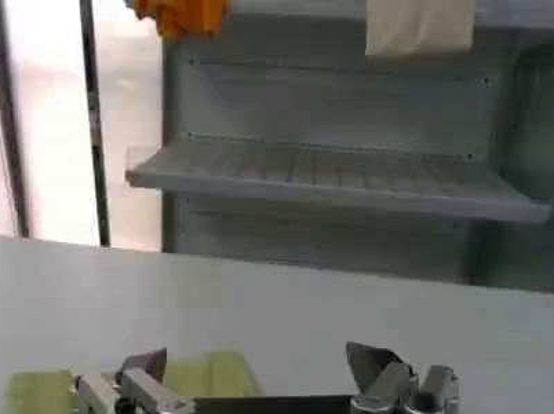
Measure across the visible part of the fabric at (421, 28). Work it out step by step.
Actual size: about 19.0 cm
Edge pixels: (367, 28), (473, 28)
Size in the image = 473 - 367 = 106 px
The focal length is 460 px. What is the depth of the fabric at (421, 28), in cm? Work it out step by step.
Distance = focal length * actual size / size in the image = 460 * 19.0 / 106 = 82.5 cm
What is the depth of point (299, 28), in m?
1.185
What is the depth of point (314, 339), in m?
0.353
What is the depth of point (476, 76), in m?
1.174
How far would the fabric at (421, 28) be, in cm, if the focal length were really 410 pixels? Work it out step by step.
Distance = focal length * actual size / size in the image = 410 * 19.0 / 106 = 73.5 cm
